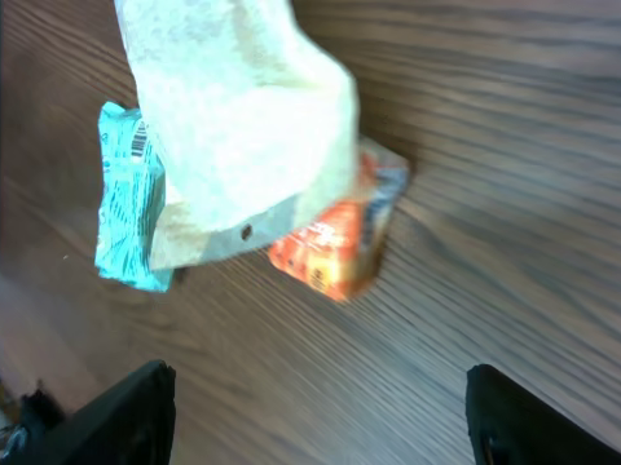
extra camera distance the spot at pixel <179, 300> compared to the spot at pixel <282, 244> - 10 cm
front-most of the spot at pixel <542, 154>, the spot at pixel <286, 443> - the spot at pixel <542, 154>
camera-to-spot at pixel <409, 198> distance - 20 cm
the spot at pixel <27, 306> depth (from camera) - 45 cm
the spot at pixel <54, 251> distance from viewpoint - 40 cm
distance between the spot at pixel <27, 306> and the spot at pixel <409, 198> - 44 cm
